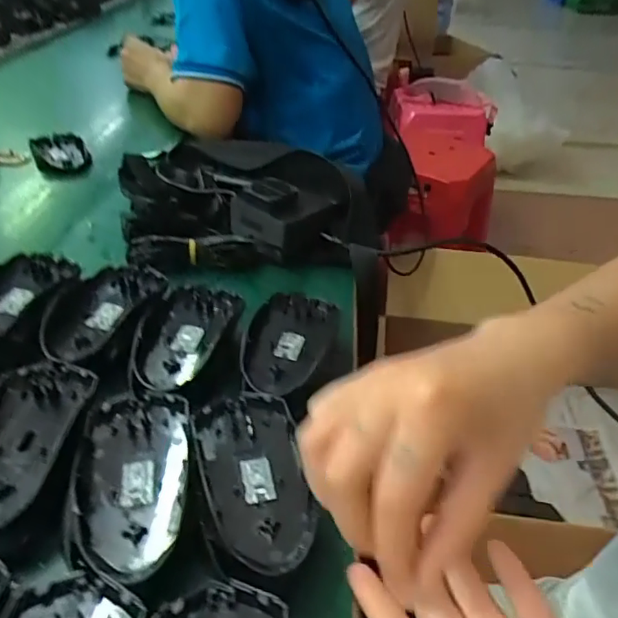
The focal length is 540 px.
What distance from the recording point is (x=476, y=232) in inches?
63.72

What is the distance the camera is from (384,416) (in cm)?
21.7

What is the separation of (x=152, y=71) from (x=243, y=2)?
0.21 meters

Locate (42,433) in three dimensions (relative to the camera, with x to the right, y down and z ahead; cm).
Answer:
(-15.9, 7.5, 32.0)

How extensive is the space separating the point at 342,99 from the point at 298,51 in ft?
0.43

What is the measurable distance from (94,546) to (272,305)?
0.22 meters

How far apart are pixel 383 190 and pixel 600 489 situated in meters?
0.76

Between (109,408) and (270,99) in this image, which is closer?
(109,408)

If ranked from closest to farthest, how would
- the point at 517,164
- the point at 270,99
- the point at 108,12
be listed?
the point at 270,99, the point at 108,12, the point at 517,164

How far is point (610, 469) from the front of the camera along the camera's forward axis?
0.93 m

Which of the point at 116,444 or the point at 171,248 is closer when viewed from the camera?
the point at 116,444

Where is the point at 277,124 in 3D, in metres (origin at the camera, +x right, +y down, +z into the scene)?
(-0.052, -0.306, 0.888)

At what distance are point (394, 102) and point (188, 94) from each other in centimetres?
136.8

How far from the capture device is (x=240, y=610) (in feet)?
0.82

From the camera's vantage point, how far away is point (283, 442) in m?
0.33

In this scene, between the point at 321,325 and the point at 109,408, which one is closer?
the point at 109,408

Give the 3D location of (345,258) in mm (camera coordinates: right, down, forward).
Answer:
(36, -49, 519)

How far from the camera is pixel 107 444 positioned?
0.32 m

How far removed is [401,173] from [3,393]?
107.1cm

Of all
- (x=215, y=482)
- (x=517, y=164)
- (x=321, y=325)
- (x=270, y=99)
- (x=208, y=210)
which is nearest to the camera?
(x=215, y=482)

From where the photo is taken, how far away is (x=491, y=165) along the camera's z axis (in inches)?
57.73

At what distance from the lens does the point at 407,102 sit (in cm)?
186.6

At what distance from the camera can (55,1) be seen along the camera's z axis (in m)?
1.27
